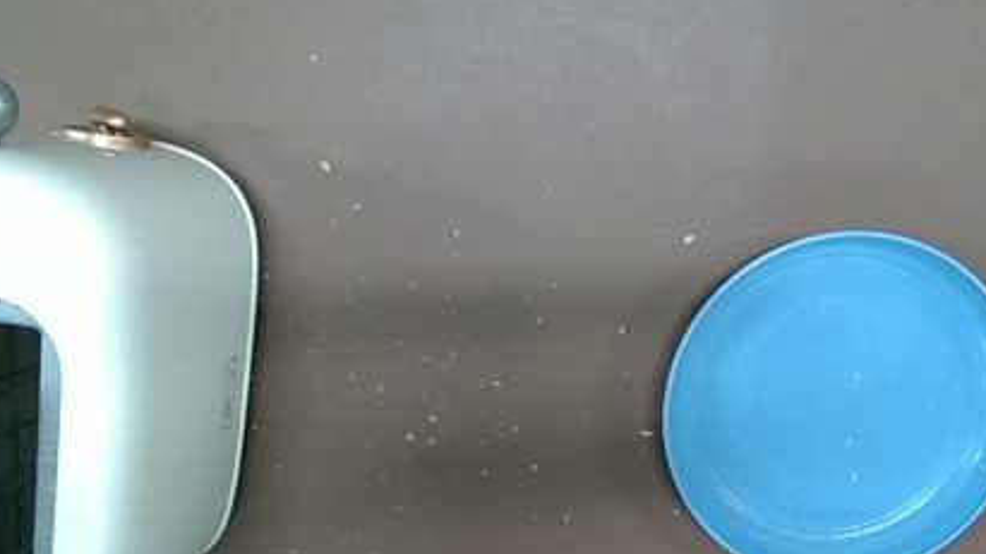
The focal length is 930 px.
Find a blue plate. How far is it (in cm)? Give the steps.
Location: (845, 387)
Opposite edges: (714, 537), (976, 276)
Size in pixels = √((976 − 714)² + (537 − 276)²) = 370 px
Real size ≈ 20.1 cm
Distance = focal length × real size ÷ size in pixels = 930 × 20.1 ÷ 370 = 50.5 cm
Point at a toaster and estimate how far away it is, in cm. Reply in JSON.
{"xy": [77, 262], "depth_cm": 33.7}
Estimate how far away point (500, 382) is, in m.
0.519
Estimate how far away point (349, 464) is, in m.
0.527
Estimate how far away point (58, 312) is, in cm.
33.8
